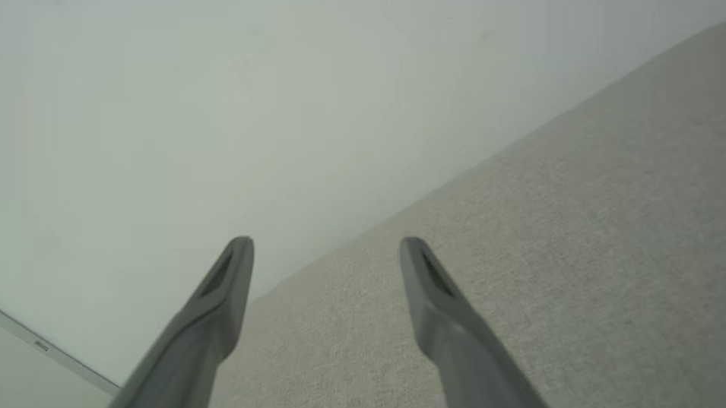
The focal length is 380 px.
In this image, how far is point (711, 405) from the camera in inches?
6.19

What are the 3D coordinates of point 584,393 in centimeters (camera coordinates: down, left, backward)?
(9.5, -11.0, -18.7)

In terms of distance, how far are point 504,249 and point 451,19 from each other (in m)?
0.381

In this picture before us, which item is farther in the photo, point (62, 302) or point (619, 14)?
point (62, 302)

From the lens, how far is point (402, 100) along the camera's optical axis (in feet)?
1.943

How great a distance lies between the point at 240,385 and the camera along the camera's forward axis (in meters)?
0.372

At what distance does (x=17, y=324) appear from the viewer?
2.825 ft

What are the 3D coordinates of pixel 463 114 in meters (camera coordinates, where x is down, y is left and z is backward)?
(-0.139, -0.153, -0.602)

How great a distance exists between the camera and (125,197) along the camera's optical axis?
2.245 feet

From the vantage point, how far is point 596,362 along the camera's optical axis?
0.195 metres

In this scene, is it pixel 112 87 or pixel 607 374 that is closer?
pixel 607 374

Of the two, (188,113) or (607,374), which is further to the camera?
(188,113)

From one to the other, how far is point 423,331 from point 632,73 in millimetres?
437

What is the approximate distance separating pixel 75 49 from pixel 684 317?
0.790m

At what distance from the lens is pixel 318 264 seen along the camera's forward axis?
50.0 centimetres

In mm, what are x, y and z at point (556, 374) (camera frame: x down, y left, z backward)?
(91, -103, -202)

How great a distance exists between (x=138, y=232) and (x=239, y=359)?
18.06 inches

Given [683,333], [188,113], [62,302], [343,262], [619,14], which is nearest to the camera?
[683,333]

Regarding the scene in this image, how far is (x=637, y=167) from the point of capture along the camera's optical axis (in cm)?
28.1

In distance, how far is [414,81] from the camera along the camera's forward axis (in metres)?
0.579

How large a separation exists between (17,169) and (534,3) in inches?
37.38

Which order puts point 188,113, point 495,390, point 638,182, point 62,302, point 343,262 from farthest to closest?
1. point 62,302
2. point 188,113
3. point 343,262
4. point 638,182
5. point 495,390

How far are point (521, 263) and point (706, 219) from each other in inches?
4.05
